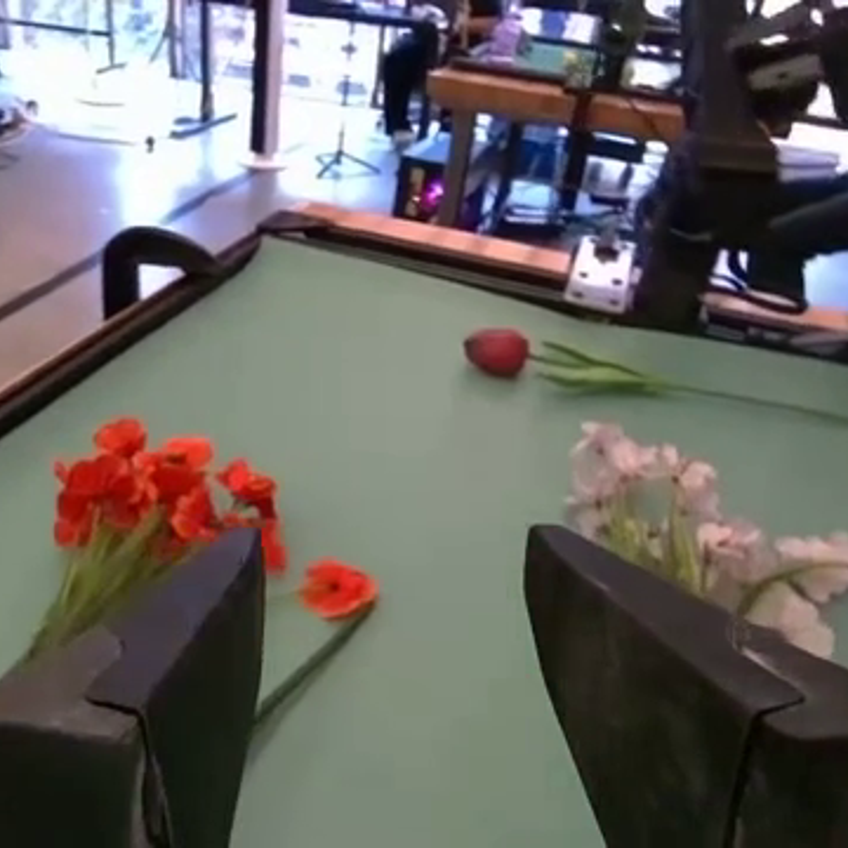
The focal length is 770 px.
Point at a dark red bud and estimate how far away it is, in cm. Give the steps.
Position in the image: (500, 352)
Edge pixels: (465, 353), (528, 353)
Apparent size = 528 - 465 = 63 px
Physical size ≈ 4.6 cm
Depth = focal length × physical size / apparent size = 770 × 4.6 / 63 = 56.2 cm
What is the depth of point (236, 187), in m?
3.624
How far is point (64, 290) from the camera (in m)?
2.566
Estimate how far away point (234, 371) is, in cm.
53.6
